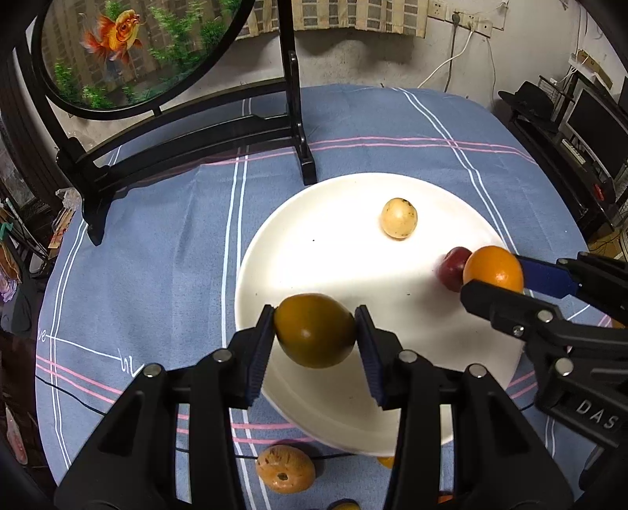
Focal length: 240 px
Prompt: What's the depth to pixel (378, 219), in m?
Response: In camera coordinates, pixel (378, 219) has a depth of 0.239 metres.

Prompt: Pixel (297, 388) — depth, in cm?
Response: Along the camera's viewing axis, pixel (297, 388) is 15.4 centimetres out.

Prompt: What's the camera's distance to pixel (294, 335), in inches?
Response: Pixel (294, 335) sits 4.0 inches from the camera.

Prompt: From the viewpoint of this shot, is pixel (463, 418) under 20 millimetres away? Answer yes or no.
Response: no

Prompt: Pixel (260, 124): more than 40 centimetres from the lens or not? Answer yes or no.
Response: no

